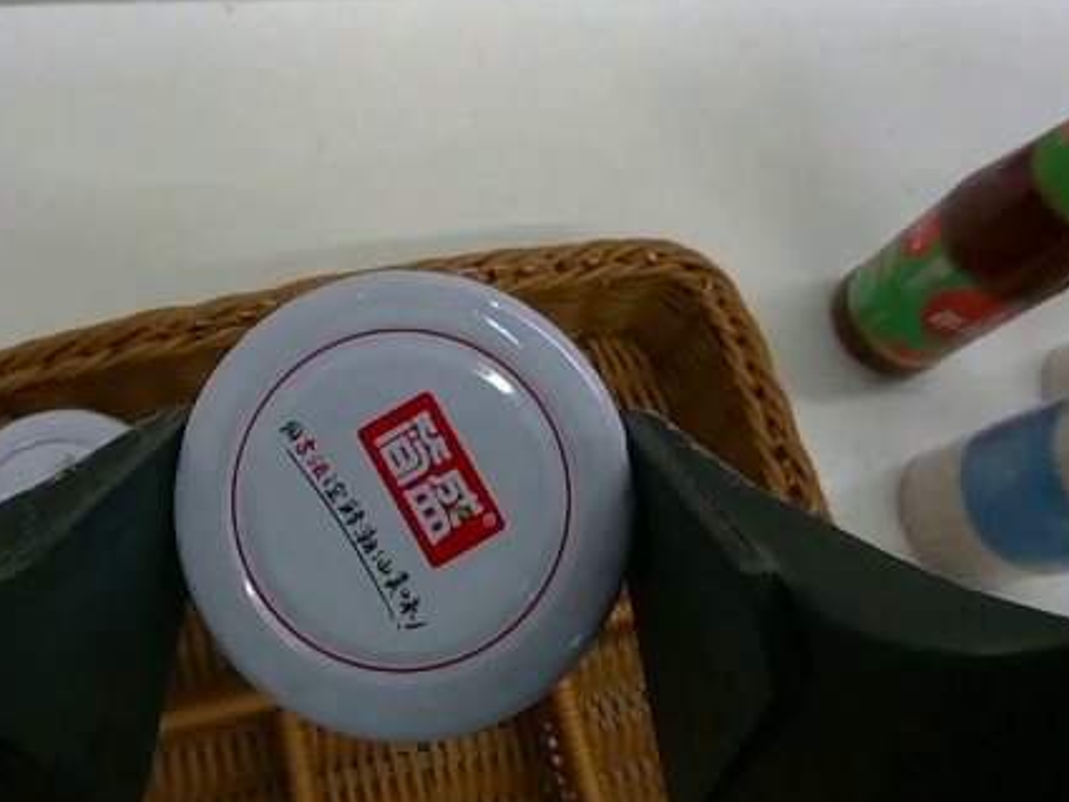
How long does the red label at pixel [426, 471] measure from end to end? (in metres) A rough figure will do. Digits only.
0.02
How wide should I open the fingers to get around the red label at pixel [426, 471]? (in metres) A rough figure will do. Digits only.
0.01
